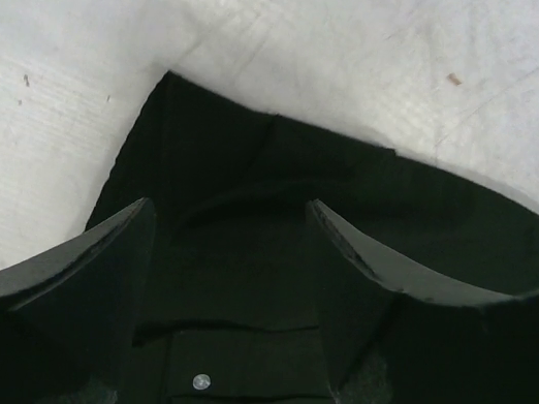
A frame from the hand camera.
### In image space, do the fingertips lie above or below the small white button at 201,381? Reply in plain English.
The fingertips appear above the small white button at 201,381 in the photo.

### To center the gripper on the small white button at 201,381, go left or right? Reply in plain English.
Relative to my fingers, the small white button at 201,381 is on my left.

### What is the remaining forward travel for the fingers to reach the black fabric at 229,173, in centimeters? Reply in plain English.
Along the gripper's pointing direction, the black fabric at 229,173 lies ahead of the fingertips by 6 cm.

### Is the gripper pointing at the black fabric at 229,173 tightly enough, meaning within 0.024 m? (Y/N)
N

